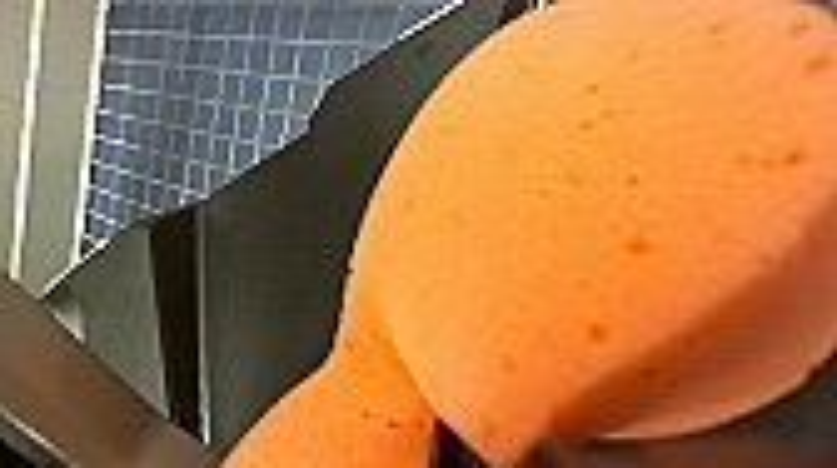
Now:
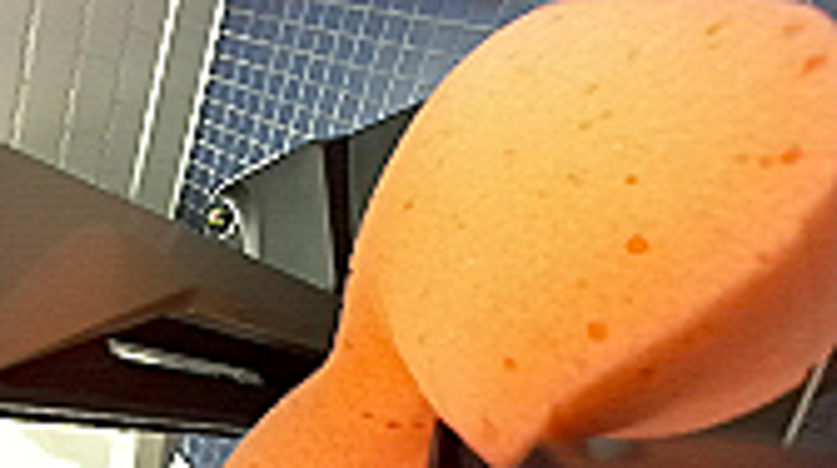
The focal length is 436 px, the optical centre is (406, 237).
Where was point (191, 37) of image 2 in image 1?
[61, 94]
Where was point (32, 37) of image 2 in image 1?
out of view
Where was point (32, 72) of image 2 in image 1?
out of view
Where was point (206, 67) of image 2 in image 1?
[87, 126]
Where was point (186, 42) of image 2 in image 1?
[55, 101]
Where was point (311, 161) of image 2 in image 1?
[134, 251]
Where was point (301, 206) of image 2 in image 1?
[128, 315]
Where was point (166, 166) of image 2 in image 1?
[50, 248]
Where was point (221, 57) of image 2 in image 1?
[103, 113]
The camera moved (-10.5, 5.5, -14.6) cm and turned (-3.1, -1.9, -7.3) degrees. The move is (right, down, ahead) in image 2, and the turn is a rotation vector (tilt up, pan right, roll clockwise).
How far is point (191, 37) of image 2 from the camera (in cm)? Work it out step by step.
Same point in image 1: (61, 94)
Lens distortion: small
Corrected for the turn = (61, 94) rotated by (3.1, 1.9, 7.3) degrees = (99, 29)
Parallax in x = 99 - 191 = -92 px
Pixels from centre = 99 - 406 = -307 px
Depth = (focal length * move right - pixels from centre * move ahead) / parallax = (436 * (-10.5) - (-307) * (-14.6)) / (-92) = (-4578 - 4482.2) / (-92) = -9060.2 / (-92) = 98.5 cm
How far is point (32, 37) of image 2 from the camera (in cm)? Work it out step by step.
Same point in image 1: out of view, so can't triangulate
Estimated depth: about 74.9 cm
